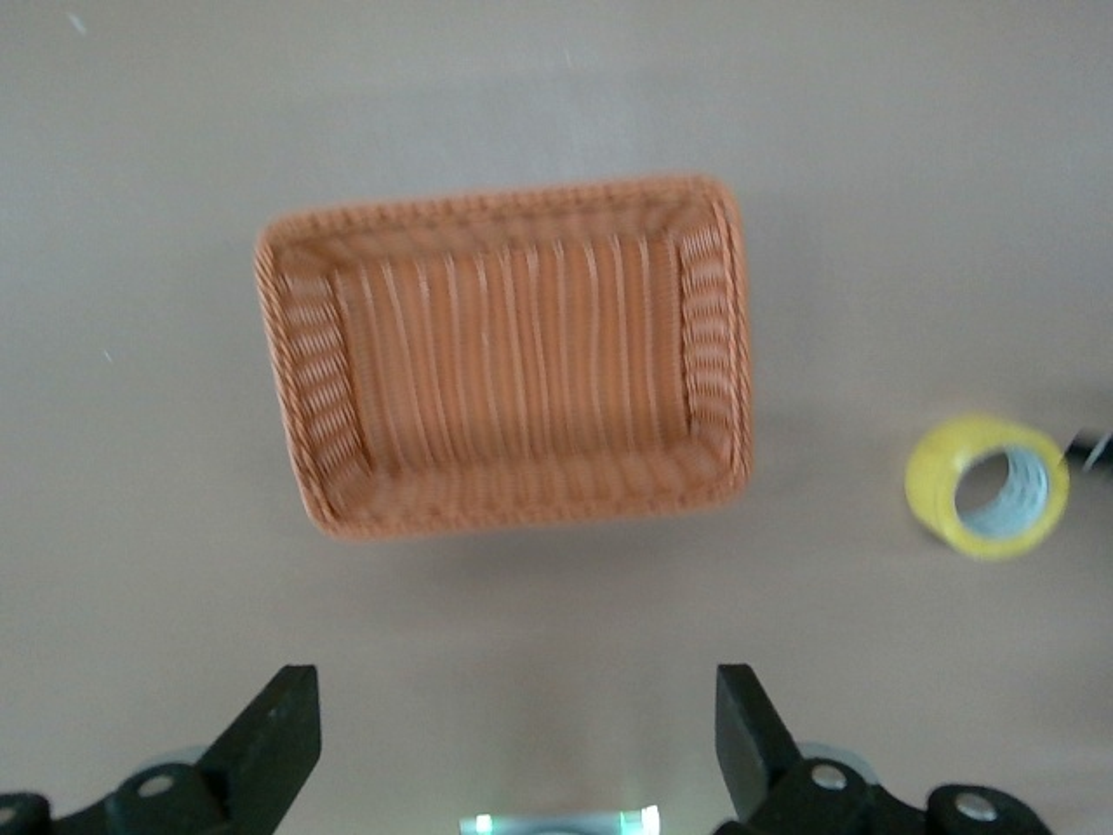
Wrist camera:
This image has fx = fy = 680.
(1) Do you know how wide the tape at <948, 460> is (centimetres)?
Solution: ~12.7 centimetres
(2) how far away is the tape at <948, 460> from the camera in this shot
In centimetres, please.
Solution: ~54.3 centimetres
